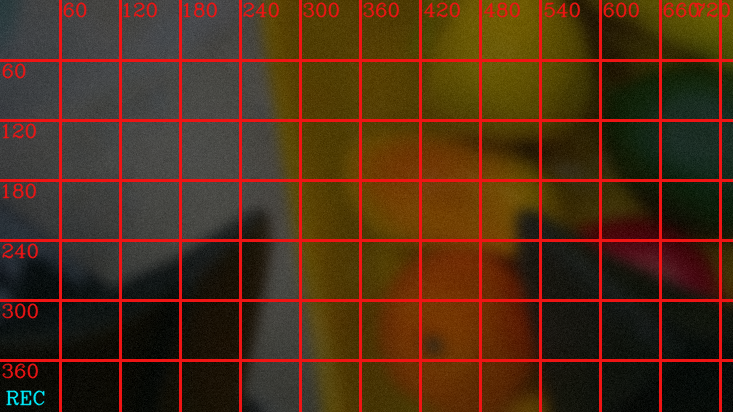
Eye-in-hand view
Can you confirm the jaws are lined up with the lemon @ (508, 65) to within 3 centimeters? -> No
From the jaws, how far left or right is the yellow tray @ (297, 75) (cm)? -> 5.5 centimeters left
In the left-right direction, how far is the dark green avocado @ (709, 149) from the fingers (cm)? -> 12.1 centimeters right
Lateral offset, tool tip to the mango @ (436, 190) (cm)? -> 2.0 centimeters right
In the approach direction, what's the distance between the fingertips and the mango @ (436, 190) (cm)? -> 7.9 centimeters
